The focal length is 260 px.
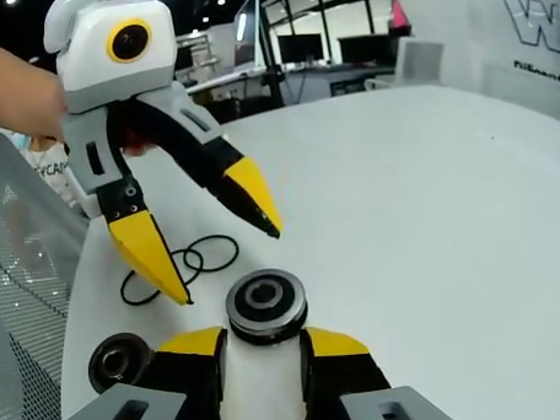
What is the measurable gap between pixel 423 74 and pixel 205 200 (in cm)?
170.3

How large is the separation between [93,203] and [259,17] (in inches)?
26.45

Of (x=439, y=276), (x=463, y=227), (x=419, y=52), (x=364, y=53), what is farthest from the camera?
(x=364, y=53)

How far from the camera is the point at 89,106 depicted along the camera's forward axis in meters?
0.114

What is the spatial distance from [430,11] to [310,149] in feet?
7.235

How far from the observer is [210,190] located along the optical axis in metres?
0.158

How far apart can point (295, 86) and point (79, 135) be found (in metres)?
2.216

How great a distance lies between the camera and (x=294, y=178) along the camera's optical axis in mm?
280

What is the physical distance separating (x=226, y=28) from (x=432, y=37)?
3682mm

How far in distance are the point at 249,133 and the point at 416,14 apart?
2.197m

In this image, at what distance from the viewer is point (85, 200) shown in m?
0.102

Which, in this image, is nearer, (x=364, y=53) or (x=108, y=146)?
(x=108, y=146)

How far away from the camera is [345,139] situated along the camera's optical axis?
370mm

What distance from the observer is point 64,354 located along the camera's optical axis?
111 millimetres

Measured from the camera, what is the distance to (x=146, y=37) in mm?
109

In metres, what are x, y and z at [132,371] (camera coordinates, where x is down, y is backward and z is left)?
(0.078, -0.091, 0.069)

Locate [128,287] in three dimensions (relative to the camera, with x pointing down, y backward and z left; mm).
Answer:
(61, -167, 114)

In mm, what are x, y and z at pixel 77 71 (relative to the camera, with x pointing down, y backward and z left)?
(-73, -91, 106)

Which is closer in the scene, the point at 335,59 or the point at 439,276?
the point at 439,276

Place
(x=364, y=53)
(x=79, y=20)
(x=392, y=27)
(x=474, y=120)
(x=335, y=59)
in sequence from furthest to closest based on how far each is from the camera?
1. (x=335, y=59)
2. (x=364, y=53)
3. (x=392, y=27)
4. (x=474, y=120)
5. (x=79, y=20)

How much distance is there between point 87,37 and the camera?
8.2cm

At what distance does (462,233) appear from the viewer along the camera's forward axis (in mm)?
165
